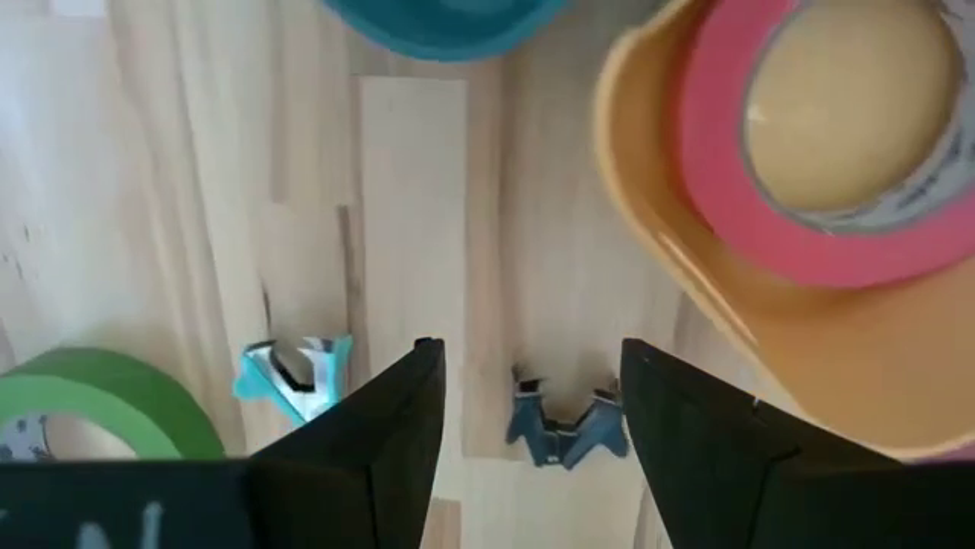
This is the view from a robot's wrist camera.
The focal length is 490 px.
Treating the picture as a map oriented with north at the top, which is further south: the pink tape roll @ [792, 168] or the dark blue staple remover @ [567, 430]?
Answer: the dark blue staple remover
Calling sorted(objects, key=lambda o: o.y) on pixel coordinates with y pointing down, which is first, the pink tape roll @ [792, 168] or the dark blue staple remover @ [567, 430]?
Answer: the pink tape roll
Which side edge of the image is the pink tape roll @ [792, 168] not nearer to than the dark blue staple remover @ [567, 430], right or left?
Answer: left
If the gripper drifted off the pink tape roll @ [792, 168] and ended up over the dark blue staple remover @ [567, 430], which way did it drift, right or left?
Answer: left
